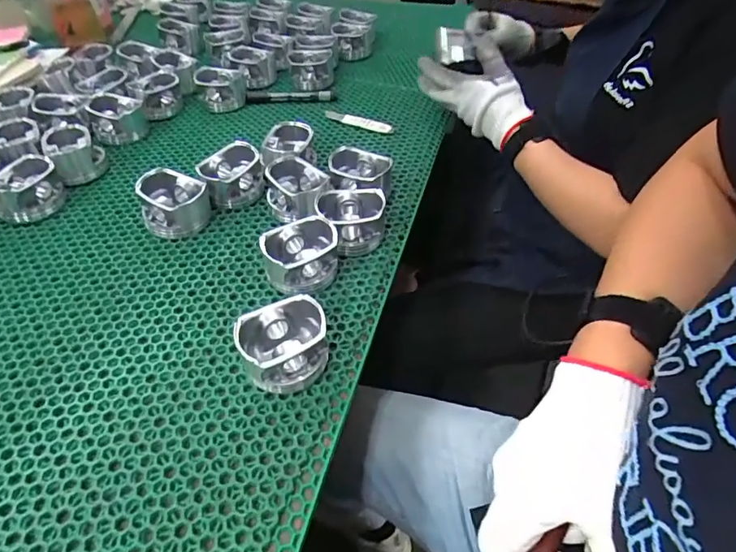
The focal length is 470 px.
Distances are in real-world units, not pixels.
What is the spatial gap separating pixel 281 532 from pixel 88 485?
0.148m

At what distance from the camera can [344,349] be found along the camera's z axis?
43.2cm

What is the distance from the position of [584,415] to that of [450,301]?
38.5 centimetres

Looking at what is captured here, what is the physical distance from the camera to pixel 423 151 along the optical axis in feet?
2.125

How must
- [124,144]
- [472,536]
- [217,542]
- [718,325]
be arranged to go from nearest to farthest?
[718,325]
[217,542]
[472,536]
[124,144]

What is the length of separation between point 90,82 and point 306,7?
0.435 metres

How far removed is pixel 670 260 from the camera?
33.1 centimetres

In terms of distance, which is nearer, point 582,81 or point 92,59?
point 582,81

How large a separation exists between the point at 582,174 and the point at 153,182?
498mm

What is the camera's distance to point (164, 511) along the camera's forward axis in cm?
33.3

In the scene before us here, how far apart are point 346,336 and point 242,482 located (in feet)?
0.496

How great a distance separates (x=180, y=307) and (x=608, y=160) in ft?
1.587

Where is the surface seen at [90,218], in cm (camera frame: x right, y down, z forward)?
(-32.8, -6.8, 52.4)

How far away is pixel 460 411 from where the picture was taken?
0.557 metres

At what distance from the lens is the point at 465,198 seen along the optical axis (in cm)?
101.2

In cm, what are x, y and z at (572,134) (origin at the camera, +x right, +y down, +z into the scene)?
(24.5, -17.3, 57.2)

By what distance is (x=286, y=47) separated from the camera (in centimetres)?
76.5

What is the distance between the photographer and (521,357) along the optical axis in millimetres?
705

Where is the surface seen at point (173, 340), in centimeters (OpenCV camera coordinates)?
(-18.1, 5.9, 42.3)

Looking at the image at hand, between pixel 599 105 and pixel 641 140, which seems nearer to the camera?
pixel 641 140

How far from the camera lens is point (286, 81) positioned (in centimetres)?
74.1

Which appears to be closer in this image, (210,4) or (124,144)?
(124,144)

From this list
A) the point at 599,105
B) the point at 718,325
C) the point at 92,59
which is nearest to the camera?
the point at 718,325
